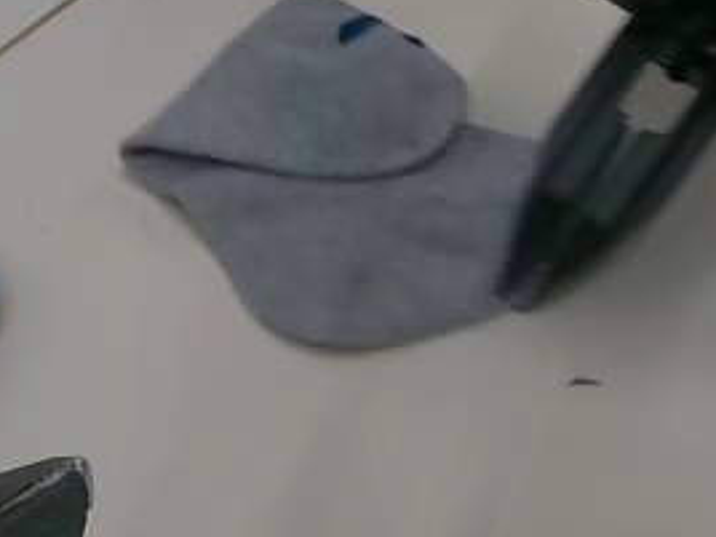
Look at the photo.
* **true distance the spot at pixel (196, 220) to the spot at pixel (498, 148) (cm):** 9
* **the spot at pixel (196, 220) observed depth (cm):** 30
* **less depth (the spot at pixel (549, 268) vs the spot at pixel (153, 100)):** spot at pixel (549, 268)
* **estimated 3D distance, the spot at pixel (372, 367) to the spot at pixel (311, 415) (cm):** 2
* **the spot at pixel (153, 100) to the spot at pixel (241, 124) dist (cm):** 4
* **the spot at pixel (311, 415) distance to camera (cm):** 25
